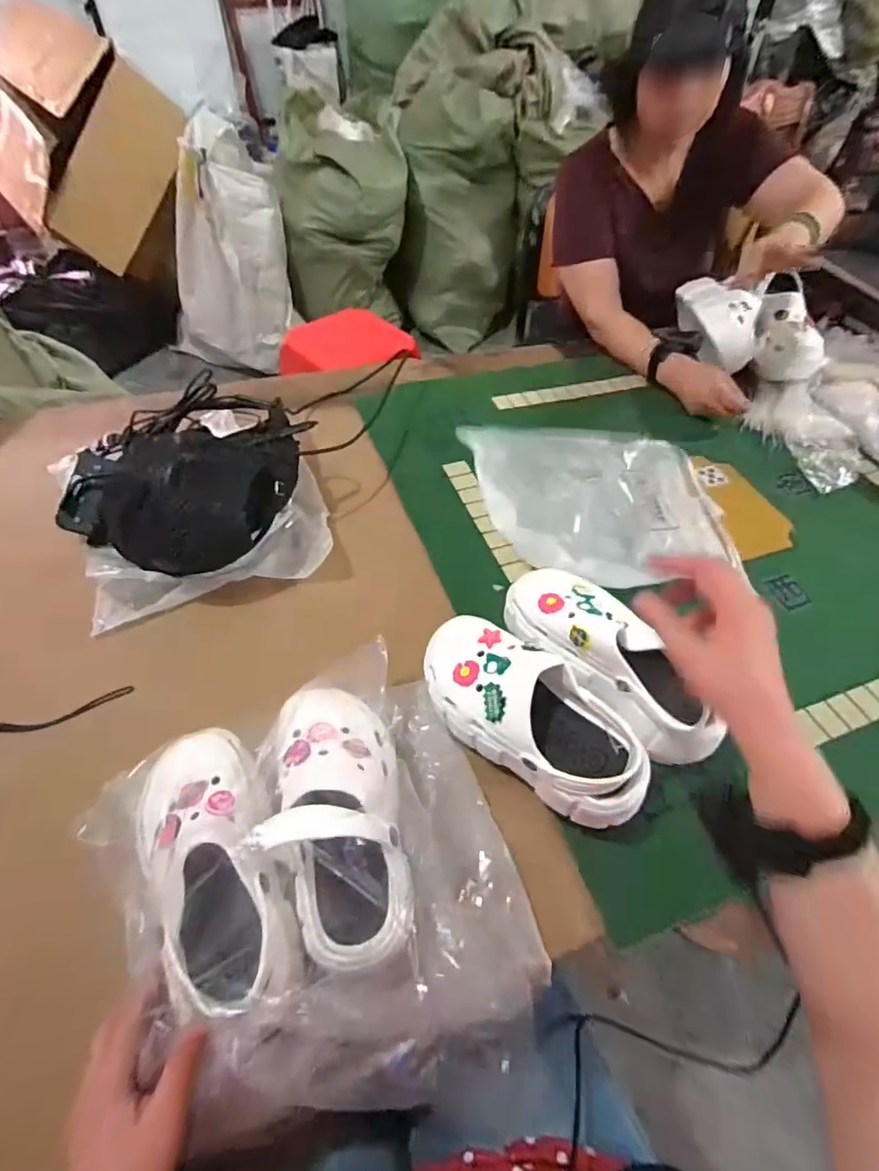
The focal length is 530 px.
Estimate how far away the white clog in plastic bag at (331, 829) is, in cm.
44.2
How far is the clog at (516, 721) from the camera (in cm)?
51.9
